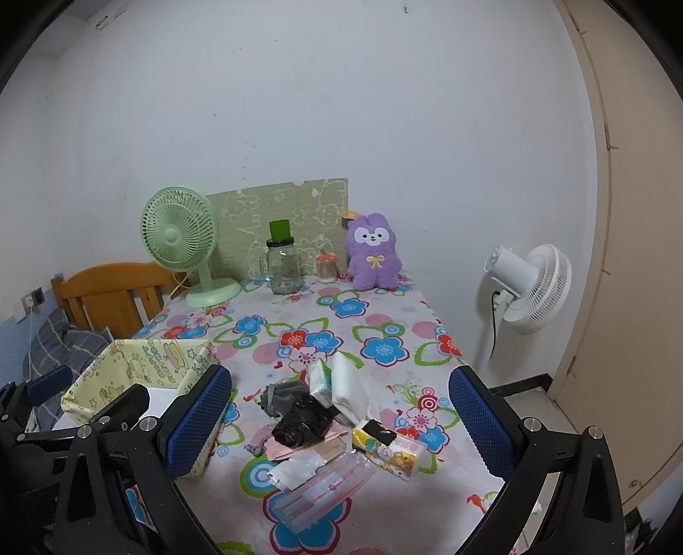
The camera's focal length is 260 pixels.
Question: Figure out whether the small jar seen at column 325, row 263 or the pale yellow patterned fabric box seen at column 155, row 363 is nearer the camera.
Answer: That would be the pale yellow patterned fabric box.

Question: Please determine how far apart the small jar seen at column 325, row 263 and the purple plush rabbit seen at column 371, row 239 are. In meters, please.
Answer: 0.14 meters

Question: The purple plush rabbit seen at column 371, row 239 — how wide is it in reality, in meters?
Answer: Best guess: 0.12 meters.

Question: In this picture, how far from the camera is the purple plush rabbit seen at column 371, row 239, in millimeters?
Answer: Roughly 670 millimeters from the viewpoint.

